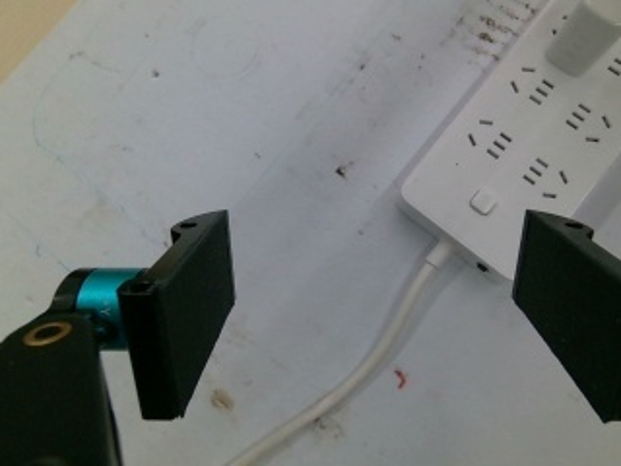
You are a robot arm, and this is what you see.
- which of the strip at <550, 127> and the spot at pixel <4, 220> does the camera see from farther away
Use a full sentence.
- Checking the strip at <550, 127> against the spot at pixel <4, 220>, the farther from the camera turns out to be the spot at pixel <4, 220>.
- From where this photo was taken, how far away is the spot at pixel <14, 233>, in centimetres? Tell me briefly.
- The depth of the spot at pixel <14, 233> is 31 centimetres.
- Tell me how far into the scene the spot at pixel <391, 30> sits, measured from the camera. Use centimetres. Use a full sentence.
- The spot at pixel <391, 30> is at a depth of 29 centimetres.
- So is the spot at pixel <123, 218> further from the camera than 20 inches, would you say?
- no
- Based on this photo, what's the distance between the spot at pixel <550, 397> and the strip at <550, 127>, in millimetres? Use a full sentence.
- distance from the spot at pixel <550, 397> to the strip at <550, 127> is roughly 159 millimetres
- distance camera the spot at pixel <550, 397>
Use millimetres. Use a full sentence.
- Looking through the camera, the spot at pixel <550, 397> is about 240 millimetres away.
